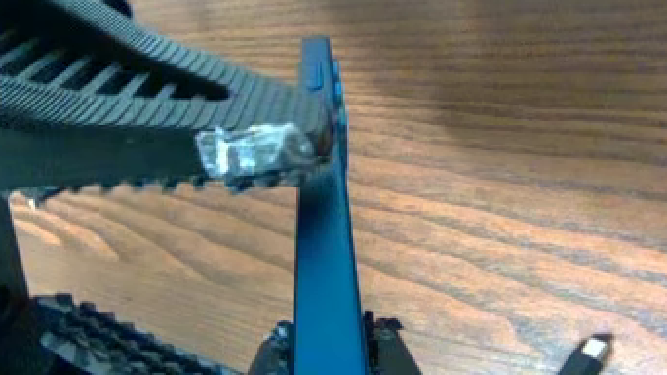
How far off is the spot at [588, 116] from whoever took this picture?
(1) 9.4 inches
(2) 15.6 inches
(1)
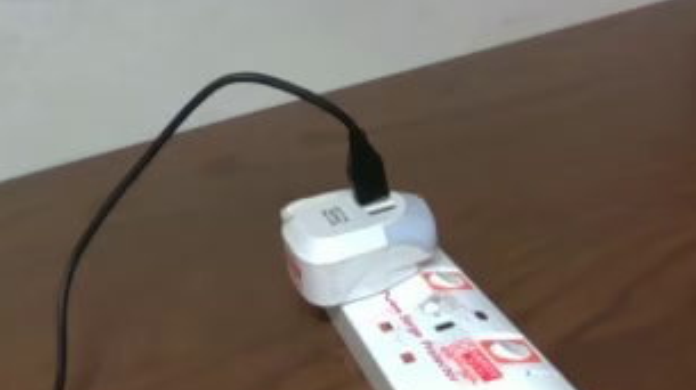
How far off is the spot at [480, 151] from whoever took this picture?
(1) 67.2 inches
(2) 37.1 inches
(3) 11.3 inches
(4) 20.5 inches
(4)
